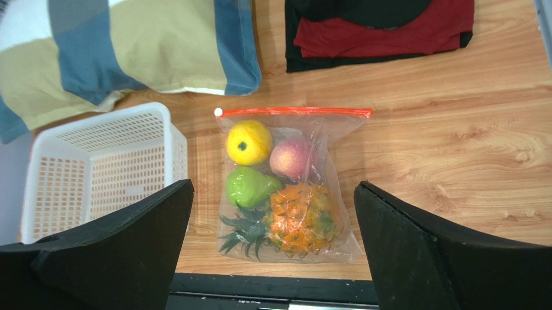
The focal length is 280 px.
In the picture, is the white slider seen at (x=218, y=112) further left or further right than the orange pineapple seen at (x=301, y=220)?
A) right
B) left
B) left
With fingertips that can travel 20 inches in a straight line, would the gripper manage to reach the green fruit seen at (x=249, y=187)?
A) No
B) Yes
B) Yes
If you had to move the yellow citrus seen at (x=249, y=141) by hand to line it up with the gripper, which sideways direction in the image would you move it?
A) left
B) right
B) right
